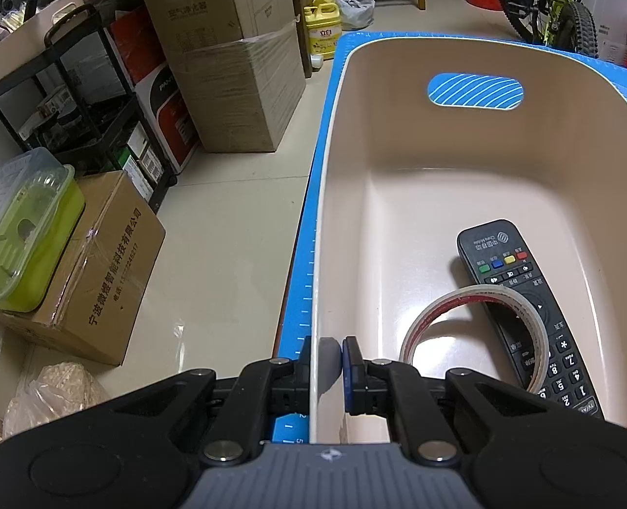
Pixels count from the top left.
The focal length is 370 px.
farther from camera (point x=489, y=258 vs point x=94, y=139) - point x=94, y=139
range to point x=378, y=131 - 10.6 in
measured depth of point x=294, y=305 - 9.4 in
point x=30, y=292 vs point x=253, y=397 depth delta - 17.7 in
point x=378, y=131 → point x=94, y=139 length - 29.3 in
